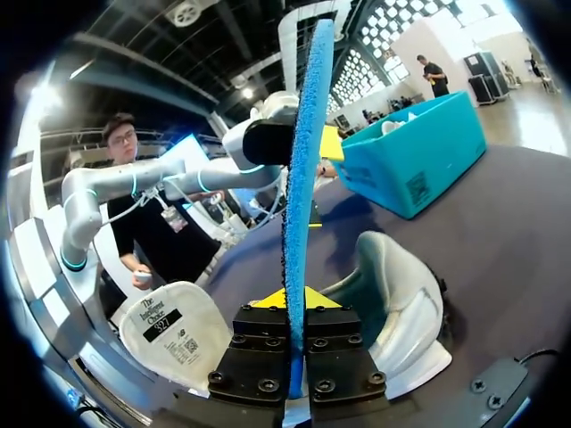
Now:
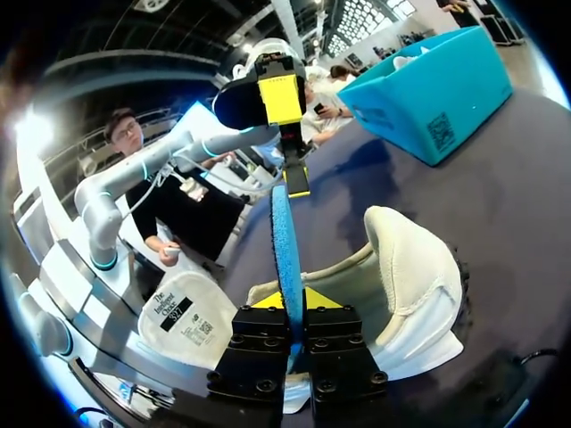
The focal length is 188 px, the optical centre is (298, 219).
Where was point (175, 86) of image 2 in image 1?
[173, 113]
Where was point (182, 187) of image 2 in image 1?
[163, 214]
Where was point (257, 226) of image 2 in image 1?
[232, 267]
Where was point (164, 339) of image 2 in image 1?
[146, 349]
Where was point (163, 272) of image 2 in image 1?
[125, 297]
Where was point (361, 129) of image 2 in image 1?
[343, 188]
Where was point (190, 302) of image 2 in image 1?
[179, 315]
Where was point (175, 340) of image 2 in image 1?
[157, 352]
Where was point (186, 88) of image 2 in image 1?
[182, 118]
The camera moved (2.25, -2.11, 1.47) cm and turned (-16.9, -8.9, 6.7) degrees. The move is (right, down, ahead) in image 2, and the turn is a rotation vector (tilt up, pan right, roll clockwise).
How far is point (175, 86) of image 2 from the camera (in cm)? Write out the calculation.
In image 1: (173, 113)
Lens distortion: too large to triangulate
Depth: about 379.6 cm
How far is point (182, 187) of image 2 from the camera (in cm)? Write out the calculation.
In image 1: (163, 214)
Lens distortion: too large to triangulate
Depth: about 78.8 cm
